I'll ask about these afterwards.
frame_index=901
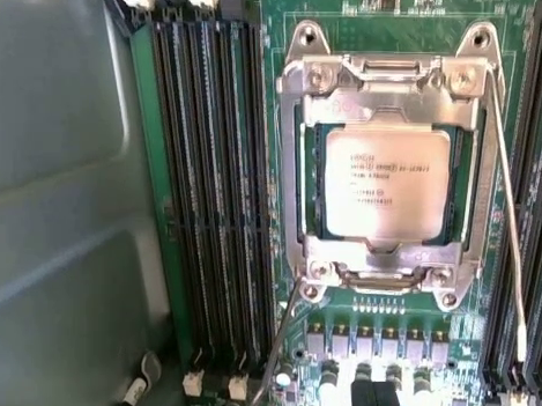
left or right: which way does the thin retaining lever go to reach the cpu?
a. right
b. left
b
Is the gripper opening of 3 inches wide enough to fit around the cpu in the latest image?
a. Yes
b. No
a
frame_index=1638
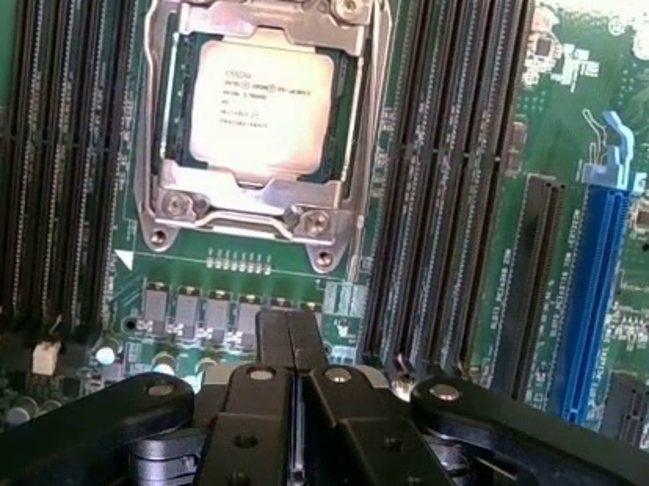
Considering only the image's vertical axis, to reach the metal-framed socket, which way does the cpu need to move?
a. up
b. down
a
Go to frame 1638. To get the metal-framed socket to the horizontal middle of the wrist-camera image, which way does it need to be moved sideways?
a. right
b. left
a
